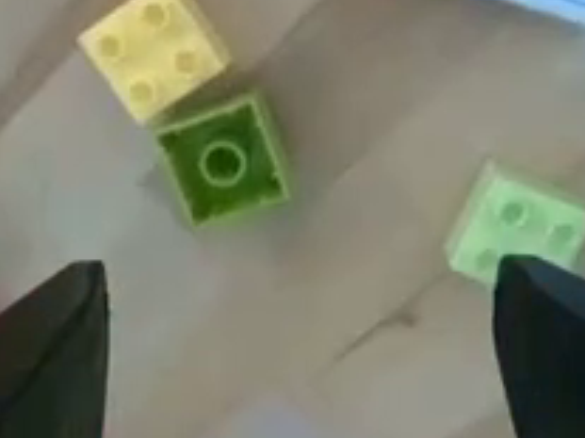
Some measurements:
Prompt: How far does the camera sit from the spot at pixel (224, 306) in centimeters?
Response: About 31.1 centimeters.

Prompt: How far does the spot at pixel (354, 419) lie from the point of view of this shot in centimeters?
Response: About 32.1 centimeters.

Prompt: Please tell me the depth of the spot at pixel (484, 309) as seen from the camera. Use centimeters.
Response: About 30.5 centimeters.

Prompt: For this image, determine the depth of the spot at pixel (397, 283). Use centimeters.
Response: About 30.4 centimeters.

